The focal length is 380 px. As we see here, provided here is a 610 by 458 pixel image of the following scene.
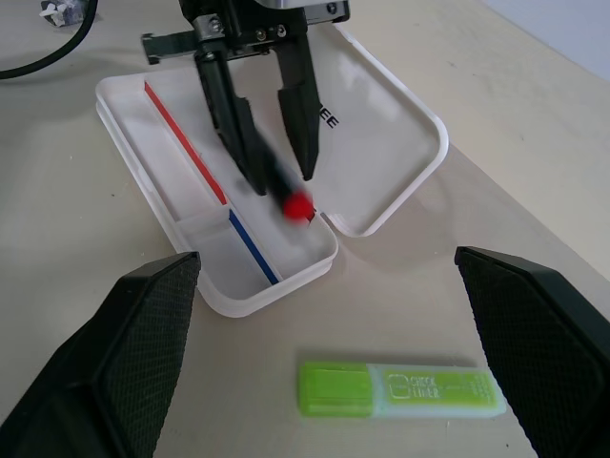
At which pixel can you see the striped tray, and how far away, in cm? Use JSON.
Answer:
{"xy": [157, 120], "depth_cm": 28.1}

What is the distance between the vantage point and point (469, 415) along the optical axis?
0.201 metres

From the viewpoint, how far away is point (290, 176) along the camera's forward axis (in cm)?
26.5

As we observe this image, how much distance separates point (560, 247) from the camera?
1.083 ft

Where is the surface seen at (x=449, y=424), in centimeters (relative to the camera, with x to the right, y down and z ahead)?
(8.7, 11.4, 21.5)

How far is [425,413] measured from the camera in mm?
193

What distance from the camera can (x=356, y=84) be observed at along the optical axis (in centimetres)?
23.6

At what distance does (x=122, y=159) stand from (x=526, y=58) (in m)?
0.601

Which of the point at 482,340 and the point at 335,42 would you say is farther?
the point at 335,42

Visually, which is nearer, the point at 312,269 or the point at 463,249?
the point at 463,249

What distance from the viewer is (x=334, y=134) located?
25.0 cm

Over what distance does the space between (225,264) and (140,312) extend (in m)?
0.161

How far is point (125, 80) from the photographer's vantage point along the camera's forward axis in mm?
269

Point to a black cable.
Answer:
(51, 56)

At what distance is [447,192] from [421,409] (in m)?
0.198

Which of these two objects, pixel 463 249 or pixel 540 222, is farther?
pixel 540 222

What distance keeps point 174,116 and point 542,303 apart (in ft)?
0.900

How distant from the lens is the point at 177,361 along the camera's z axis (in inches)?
3.34

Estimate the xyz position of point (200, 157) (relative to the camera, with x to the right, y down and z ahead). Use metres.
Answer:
(-0.067, -0.047, 0.255)
